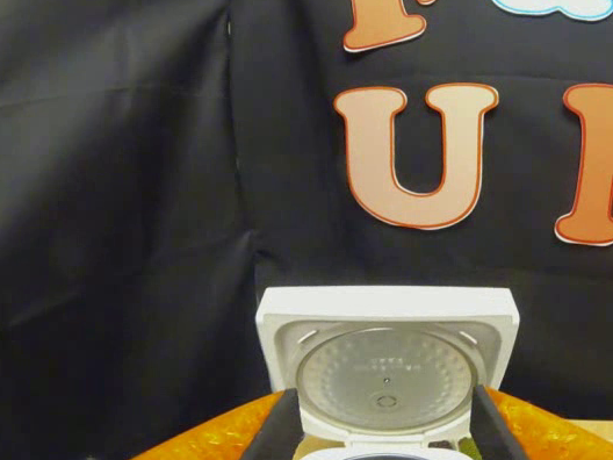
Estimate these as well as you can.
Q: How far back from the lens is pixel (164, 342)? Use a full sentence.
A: The z-distance from the camera to pixel (164, 342) is 74 cm.
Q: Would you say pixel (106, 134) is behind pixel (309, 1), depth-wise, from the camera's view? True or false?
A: False
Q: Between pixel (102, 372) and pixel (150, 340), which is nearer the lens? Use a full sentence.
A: Between pixel (150, 340) and pixel (102, 372), the one closer to the camera is pixel (102, 372).
